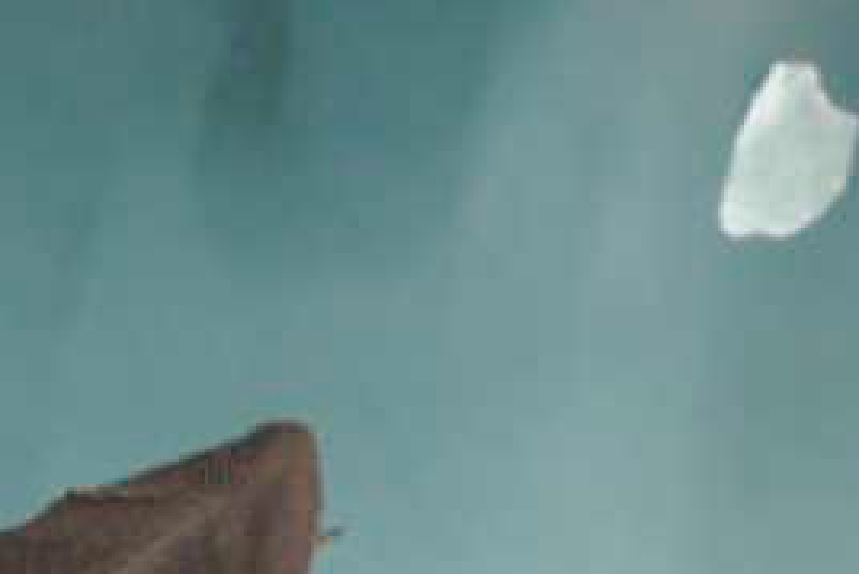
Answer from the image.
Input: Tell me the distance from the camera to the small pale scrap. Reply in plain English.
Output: It's about 204 millimetres away.
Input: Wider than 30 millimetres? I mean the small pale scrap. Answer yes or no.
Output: No.
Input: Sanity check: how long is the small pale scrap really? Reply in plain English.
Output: Roughly 17 millimetres at its longest.
